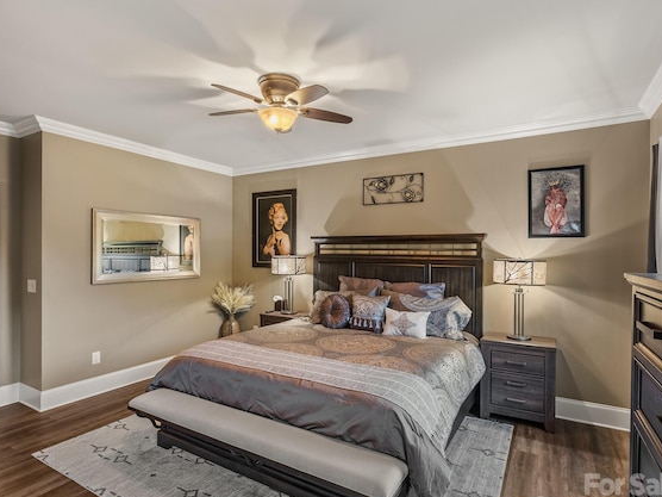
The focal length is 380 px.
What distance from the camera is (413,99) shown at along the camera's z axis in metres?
3.08

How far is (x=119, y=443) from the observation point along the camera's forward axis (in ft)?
9.69

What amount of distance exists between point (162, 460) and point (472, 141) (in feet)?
13.0

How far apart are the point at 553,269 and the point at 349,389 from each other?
2495 millimetres

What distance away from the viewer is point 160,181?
185 inches

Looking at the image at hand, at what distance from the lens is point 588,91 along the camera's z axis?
293 cm

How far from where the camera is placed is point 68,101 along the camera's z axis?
314 cm

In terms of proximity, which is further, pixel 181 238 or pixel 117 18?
pixel 181 238

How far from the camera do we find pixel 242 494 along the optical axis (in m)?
2.38

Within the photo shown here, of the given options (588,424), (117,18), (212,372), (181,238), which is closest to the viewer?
(117,18)

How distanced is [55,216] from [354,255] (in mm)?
3136

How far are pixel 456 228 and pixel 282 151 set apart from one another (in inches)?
89.0

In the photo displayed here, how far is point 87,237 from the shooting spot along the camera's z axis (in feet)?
13.0

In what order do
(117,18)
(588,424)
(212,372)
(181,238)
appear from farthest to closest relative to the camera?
(181,238) > (588,424) > (212,372) > (117,18)

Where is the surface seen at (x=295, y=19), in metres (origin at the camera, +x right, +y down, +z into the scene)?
(-0.19, -1.21, 2.04)

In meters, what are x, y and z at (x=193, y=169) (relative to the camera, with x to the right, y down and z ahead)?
(-1.86, -1.06, 5.16)

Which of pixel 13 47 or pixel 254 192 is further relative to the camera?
pixel 254 192

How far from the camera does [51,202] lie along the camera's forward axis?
12.1 feet

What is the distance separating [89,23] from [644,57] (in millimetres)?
3279

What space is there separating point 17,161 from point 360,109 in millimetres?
3457

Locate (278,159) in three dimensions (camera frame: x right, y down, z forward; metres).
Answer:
(-0.71, -1.18, 5.10)

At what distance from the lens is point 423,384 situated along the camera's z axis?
2.39 meters
